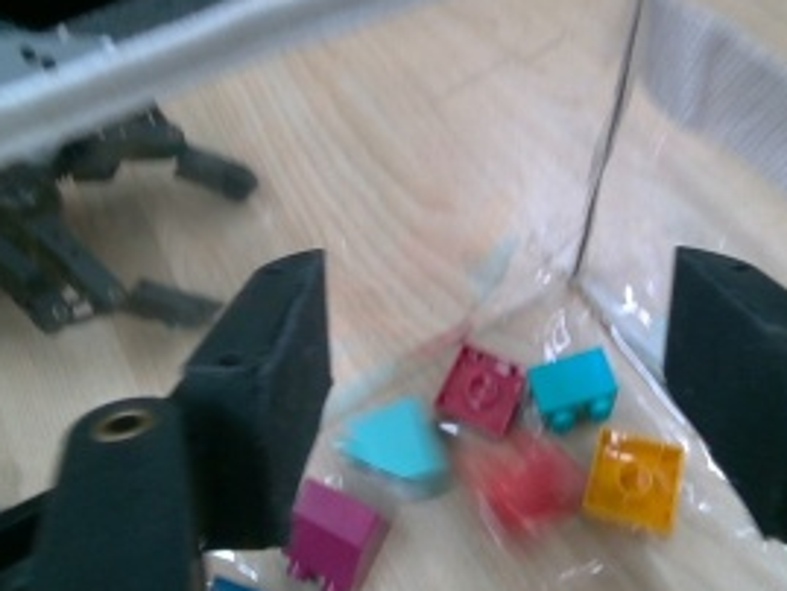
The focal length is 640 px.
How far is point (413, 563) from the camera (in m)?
0.250
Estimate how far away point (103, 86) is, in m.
0.103
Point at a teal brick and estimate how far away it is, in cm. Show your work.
Pixel: (571, 384)
Edge pixels: (533, 404), (614, 377)
Apparent span = √((614 - 533)² + (404 - 377)²) = 85 px
True span ≈ 3.3 cm
Distance = focal length · true span / apparent span = 640 · 3.3 / 85 = 24.8 cm
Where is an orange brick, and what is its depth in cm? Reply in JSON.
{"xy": [636, 478], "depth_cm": 23.7}
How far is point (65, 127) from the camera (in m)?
0.105
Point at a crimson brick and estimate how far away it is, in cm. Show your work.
Pixel: (484, 390)
Edge pixels: (448, 377), (518, 407)
Apparent span = √((518 - 448)² + (407 - 377)²) = 76 px
True span ≈ 3.2 cm
Distance = focal length · true span / apparent span = 640 · 3.2 / 76 = 26.9 cm
